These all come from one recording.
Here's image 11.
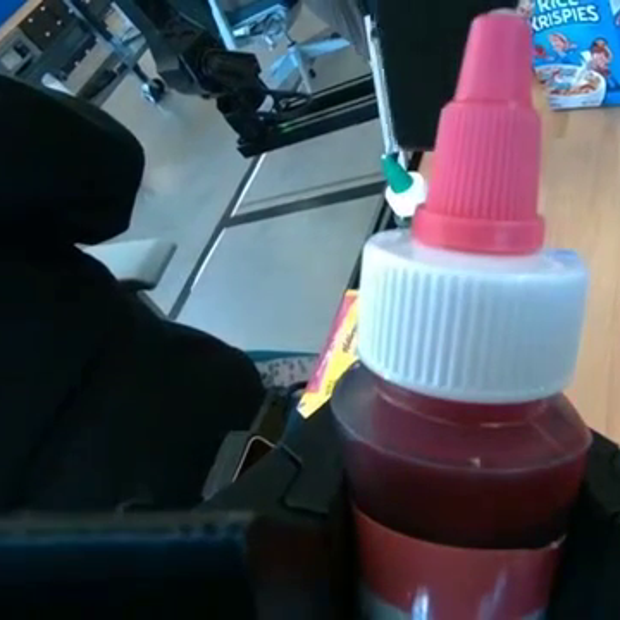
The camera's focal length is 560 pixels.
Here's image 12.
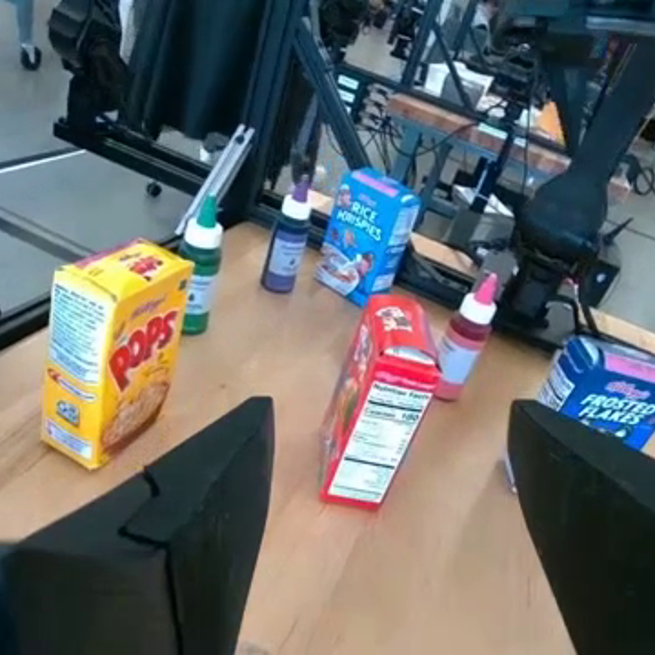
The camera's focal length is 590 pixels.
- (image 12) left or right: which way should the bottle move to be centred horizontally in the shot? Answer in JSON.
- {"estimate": "right"}
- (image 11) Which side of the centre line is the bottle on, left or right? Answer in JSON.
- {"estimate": "right"}
